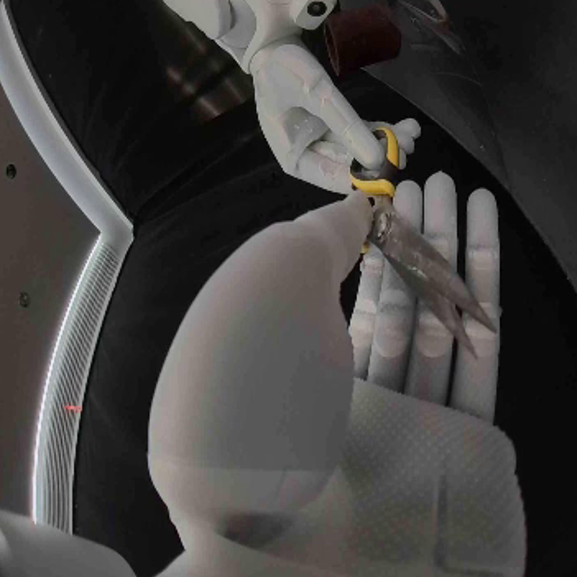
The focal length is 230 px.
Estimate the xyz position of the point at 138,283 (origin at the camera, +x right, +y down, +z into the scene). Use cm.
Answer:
(-76.6, -1.0, 101.6)

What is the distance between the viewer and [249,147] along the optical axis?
1042 mm

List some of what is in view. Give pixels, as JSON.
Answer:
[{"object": "blades", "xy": [426, 263]}]

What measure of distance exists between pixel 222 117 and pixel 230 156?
182 millimetres

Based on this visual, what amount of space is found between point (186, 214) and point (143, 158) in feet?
1.50

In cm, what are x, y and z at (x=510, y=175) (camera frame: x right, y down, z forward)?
(19.6, -8.0, 12.4)

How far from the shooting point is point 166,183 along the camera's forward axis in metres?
1.22

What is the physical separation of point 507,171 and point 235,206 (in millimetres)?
877

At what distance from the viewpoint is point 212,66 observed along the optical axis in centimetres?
85.3

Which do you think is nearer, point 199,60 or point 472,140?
point 472,140

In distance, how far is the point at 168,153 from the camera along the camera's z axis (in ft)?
3.63

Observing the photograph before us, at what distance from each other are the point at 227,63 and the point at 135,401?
1223 mm

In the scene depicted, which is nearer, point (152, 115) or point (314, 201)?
point (314, 201)

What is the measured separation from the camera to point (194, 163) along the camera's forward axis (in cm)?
117.4

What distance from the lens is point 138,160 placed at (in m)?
1.09

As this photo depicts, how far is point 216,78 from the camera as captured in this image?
89.5 cm

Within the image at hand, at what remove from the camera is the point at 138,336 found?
2.742ft

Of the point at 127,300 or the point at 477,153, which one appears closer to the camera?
the point at 477,153
